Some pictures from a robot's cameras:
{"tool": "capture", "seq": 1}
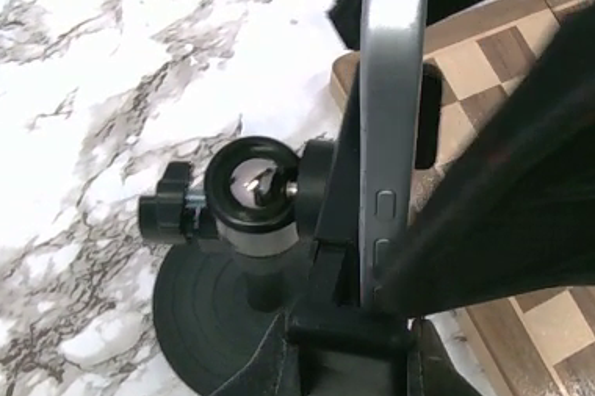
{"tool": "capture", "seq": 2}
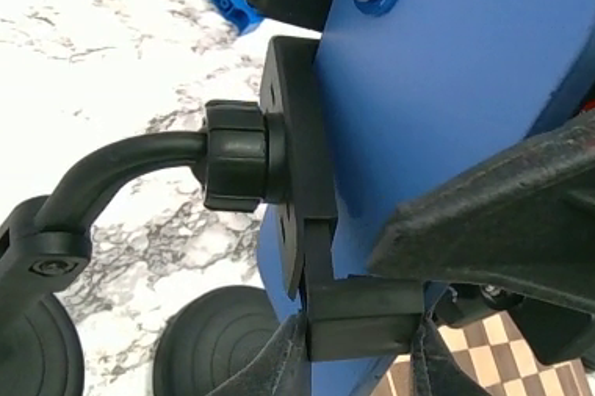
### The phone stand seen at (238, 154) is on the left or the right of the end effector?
The phone stand seen at (238, 154)? left.

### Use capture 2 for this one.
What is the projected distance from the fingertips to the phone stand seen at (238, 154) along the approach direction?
About 0.035 metres.

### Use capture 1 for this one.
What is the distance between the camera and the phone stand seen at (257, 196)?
Estimated at 0.155 metres.

